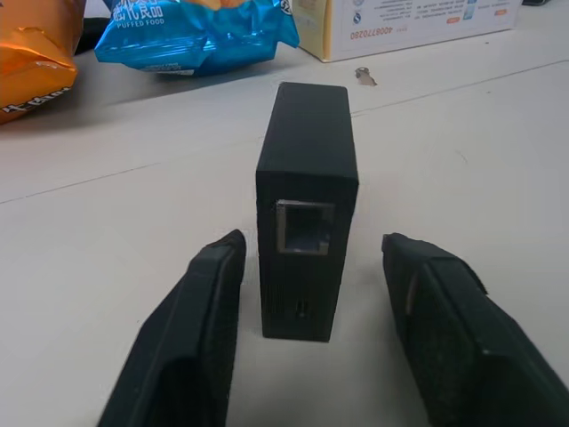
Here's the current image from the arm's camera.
the small black box real-world length (inches): 3
